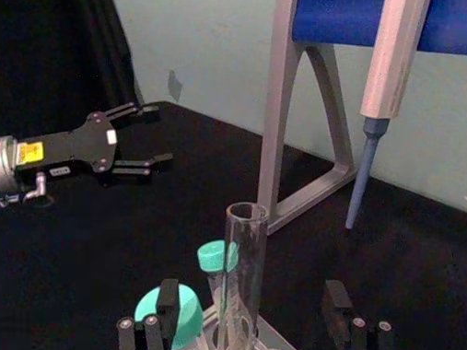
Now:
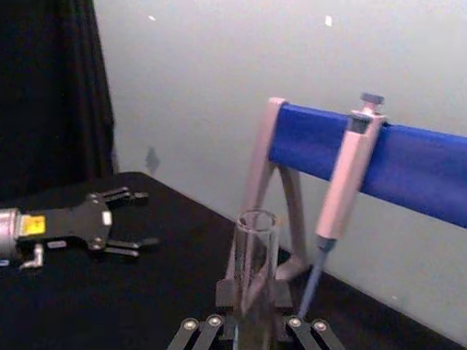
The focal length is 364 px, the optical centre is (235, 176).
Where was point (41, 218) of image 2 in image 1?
[39, 144]
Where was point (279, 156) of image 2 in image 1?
[306, 30]
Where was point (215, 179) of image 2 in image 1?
[242, 91]
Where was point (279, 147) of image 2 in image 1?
[305, 18]
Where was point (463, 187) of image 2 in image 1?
out of view
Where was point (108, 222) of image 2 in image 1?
[113, 141]
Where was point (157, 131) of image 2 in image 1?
[173, 49]
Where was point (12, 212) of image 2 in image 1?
[4, 140]
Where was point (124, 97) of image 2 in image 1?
[134, 18]
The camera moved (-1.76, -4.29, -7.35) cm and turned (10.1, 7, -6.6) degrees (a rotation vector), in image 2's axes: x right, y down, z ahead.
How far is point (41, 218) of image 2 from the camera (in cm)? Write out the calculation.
Same point in image 1: (39, 144)
Lens distortion: small
With the camera's turn undone = (39, 144) rotated by (-10.1, -7, 6.6) degrees = (-20, 182)
Shift in x = -20 - 41 = -61 px
Pixels from centre = -20 - 235 = -255 px
Depth = (focal length * move right - pixels from centre * move ahead) / shift = (364 * (-1.76) - (-255) * (-7.35)) / (-61) = (-640.64 - 1874.25) / (-61) = -2514.89 / (-61) = 41.2 cm
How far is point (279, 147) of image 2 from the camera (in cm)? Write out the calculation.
Same point in image 1: (305, 18)
Lens distortion: small
With the camera's turn undone = (305, 18) rotated by (-10.1, -7, 6.6) degrees = (270, 97)
Shift in y = 97 - 147 = -50 px
Pixels from centre = 97 - 176 = -79 px
Depth = (focal length * move down - pixels from centre * move ahead) / shift = (364 * (-4.29) - (-79) * (-7.35)) / (-50) = (-1561.56 - 580.65) / (-50) = -2142.21 / (-50) = 42.8 cm
